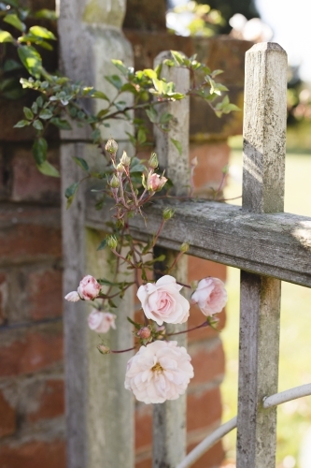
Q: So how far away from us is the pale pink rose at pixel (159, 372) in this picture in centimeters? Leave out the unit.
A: 80.8
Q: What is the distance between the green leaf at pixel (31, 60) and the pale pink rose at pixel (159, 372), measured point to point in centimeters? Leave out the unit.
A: 37.8
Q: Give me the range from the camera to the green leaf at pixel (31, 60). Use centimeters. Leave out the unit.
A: 96.7
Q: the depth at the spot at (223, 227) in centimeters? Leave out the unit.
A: 79.2
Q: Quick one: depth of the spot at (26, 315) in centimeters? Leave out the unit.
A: 115.6
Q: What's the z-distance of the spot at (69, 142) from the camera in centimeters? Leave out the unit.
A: 105.0
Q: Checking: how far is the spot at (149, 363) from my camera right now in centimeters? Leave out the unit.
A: 80.2
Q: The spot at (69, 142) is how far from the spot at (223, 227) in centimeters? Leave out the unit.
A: 32.2
